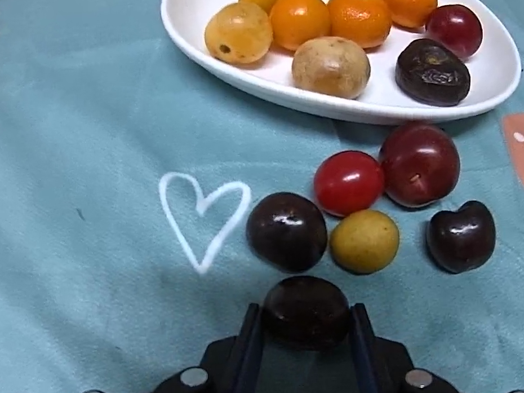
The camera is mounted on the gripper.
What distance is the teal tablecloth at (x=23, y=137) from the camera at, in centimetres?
15.3 centimetres

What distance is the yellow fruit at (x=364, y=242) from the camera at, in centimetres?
13.0 centimetres

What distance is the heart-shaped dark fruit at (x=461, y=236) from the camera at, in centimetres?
13.3 centimetres

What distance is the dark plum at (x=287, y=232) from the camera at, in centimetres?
12.6 centimetres

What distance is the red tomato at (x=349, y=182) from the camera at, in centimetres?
13.9 centimetres

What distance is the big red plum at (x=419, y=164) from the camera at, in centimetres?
14.0 centimetres

